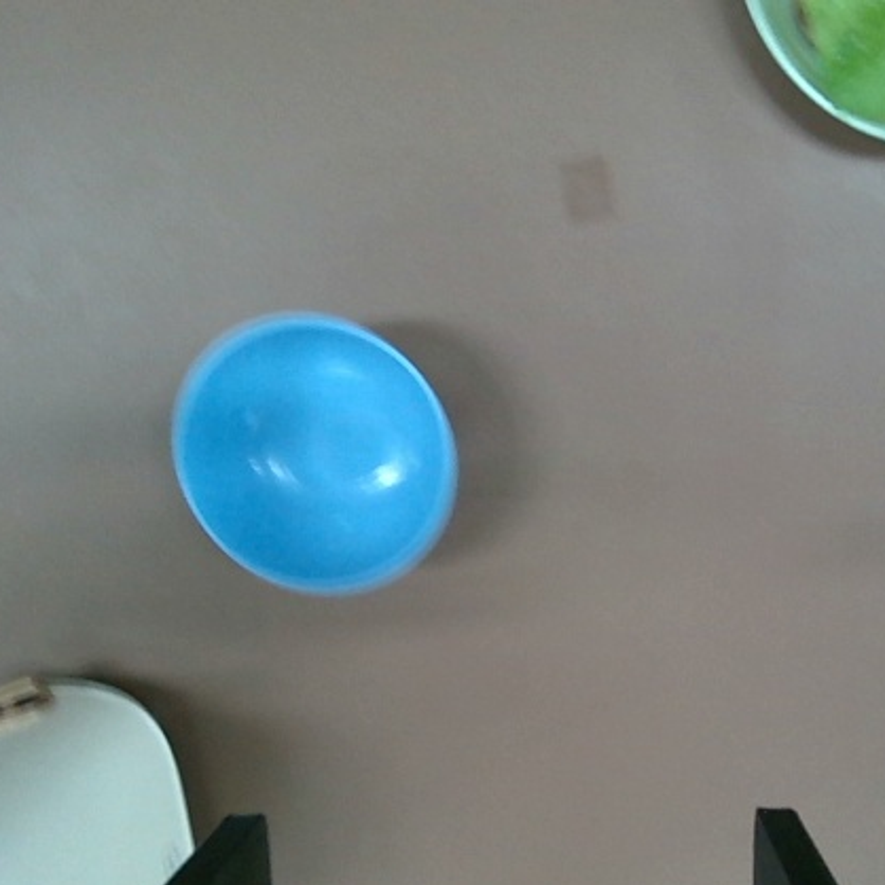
the blue bowl located at (314, 452) breadth: 140 millimeters.
the blue bowl located at (314, 452) depth from viewpoint: 439 millimeters.
